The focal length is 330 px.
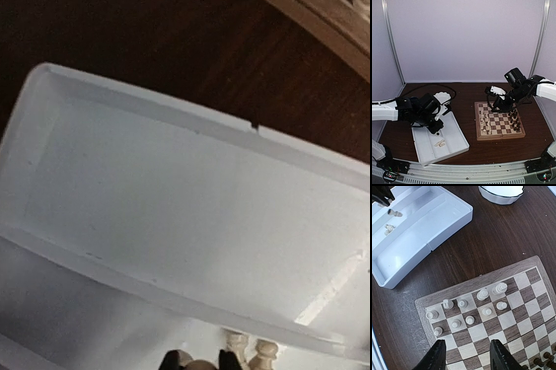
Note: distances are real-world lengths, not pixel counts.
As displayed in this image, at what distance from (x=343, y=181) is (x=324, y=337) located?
0.325ft

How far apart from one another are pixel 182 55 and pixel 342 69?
0.112 m

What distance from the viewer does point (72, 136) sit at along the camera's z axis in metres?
0.211

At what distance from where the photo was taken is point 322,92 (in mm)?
205

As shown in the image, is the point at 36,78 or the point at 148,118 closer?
the point at 36,78

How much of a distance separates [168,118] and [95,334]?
143mm

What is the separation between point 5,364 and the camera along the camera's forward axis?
0.553ft

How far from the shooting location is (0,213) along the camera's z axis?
0.183 m

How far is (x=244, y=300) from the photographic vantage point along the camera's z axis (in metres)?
0.189

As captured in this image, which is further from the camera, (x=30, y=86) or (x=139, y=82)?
(x=139, y=82)

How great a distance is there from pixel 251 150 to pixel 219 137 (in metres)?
0.021

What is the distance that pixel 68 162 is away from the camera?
0.209 m

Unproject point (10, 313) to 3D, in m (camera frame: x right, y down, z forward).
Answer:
(-0.124, 0.089, 0.201)

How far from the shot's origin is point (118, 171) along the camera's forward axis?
205 millimetres

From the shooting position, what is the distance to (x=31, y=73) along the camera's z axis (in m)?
0.179

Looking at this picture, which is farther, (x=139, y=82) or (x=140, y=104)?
(x=139, y=82)

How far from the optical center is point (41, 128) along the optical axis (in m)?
0.197

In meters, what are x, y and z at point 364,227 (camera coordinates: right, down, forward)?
(0.113, 0.026, 0.188)

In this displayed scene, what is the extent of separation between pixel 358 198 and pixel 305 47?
110 mm

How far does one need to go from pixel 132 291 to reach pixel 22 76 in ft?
0.585

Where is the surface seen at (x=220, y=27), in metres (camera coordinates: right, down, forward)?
(0.024, -0.111, 0.216)
